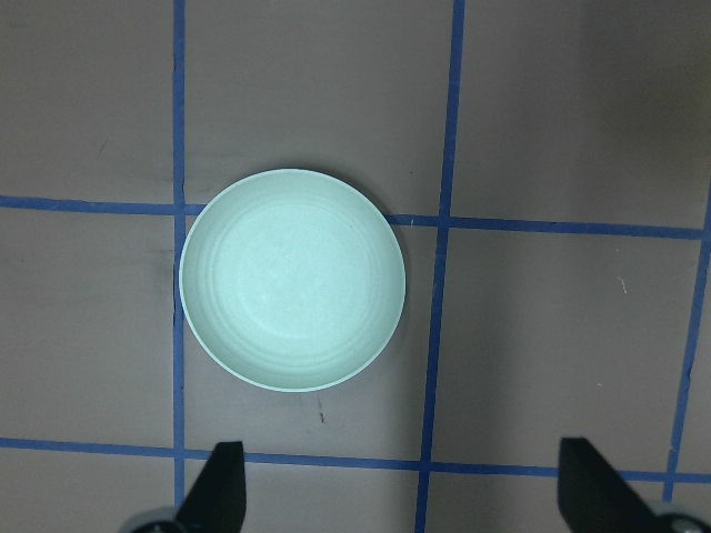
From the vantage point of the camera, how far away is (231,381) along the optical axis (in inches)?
19.54

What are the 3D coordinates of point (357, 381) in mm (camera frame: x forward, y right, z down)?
(494, -3, 112)

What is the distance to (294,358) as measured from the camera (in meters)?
0.485

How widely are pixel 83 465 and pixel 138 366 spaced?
122 mm

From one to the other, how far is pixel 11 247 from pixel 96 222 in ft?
0.280

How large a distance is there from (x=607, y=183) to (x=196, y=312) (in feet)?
1.279

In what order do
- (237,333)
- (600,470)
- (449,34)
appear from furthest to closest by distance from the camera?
(237,333) > (449,34) > (600,470)

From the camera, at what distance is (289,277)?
0.477 metres

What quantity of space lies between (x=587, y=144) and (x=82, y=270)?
18.82 inches

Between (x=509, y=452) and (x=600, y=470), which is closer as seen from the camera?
(x=600, y=470)

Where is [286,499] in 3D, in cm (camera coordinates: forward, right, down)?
(51.5, -7.4, 23.4)

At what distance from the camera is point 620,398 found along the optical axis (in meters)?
0.495

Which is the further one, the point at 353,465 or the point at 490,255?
the point at 353,465

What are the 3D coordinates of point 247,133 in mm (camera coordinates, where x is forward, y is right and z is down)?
(462, -102, -119)

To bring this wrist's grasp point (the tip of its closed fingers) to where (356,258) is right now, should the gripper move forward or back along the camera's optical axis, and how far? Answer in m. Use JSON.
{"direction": "forward", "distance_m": 0.312}

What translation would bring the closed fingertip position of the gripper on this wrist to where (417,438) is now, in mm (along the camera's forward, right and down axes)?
(342, 44, 110)

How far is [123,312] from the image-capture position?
1.600ft

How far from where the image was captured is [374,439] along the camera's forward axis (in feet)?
1.652

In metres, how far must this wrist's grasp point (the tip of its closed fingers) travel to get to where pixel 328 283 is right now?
0.322

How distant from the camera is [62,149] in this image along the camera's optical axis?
46.7 centimetres

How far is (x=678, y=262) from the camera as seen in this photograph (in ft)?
1.558

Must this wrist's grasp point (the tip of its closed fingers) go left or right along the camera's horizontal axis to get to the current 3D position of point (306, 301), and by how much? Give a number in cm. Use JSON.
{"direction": "left", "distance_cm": 6.3}

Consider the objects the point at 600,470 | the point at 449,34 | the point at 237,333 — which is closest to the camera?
the point at 600,470

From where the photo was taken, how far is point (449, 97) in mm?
455

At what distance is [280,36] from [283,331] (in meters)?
0.266

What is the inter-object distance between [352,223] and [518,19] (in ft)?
0.749
